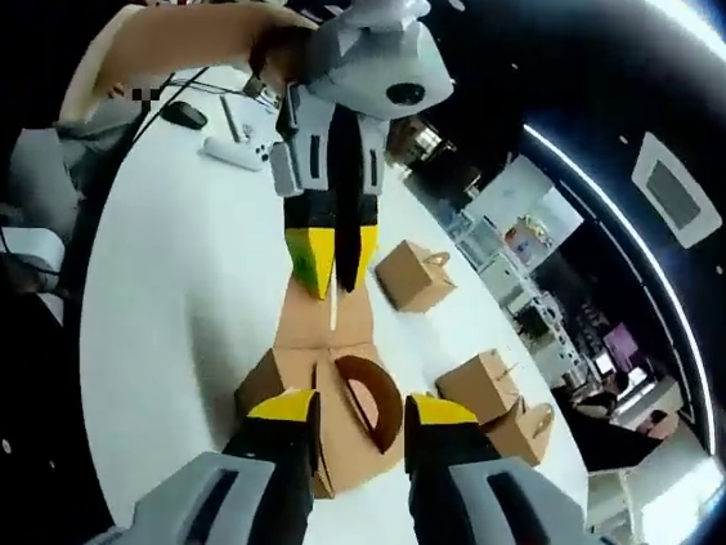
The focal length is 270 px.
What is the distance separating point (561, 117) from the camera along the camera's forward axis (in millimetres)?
2276

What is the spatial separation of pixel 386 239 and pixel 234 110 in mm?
535

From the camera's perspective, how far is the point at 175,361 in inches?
6.70

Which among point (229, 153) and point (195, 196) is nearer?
point (195, 196)

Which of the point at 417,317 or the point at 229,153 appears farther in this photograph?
the point at 417,317

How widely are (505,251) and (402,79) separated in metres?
3.540

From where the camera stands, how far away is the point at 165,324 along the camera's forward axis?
0.182 m

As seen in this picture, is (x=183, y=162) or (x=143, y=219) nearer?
(x=143, y=219)

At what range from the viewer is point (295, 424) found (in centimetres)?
7.7

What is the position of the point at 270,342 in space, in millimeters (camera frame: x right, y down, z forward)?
(-90, 69, 251)

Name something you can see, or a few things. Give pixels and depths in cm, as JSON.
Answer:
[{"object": "white remote", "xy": [237, 152], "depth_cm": 39.5}]

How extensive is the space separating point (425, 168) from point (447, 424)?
5.442 m

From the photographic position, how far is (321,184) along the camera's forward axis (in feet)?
0.491

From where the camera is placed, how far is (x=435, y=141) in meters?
4.714

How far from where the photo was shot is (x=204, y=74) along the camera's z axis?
653 millimetres

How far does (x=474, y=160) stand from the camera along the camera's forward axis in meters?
4.587

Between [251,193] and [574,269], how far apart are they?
516.8 cm

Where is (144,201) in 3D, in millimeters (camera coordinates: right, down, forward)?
(-254, -81, 234)
